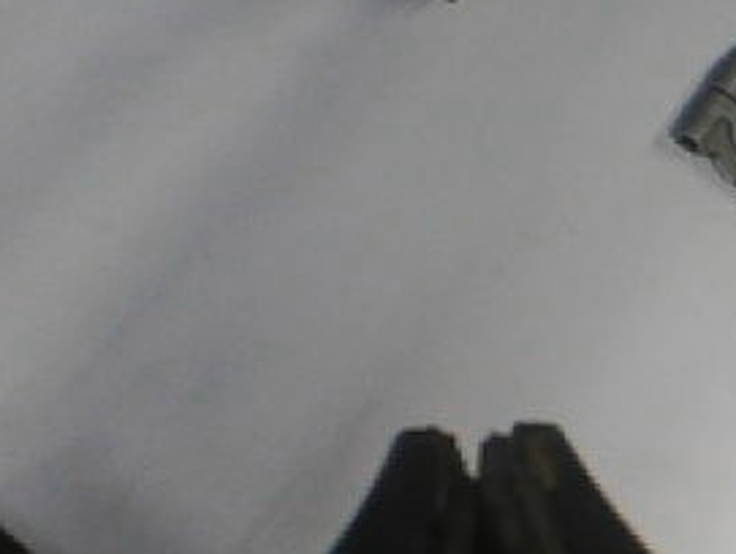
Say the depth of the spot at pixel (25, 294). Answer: 41.3 cm.
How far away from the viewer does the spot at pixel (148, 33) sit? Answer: 43.6 cm.
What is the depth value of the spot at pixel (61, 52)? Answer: 43.5 cm.
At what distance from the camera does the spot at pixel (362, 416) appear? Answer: 40.0 cm.
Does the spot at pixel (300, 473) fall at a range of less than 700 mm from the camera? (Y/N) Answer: Y.
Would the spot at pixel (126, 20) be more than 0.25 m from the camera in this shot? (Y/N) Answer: Y.
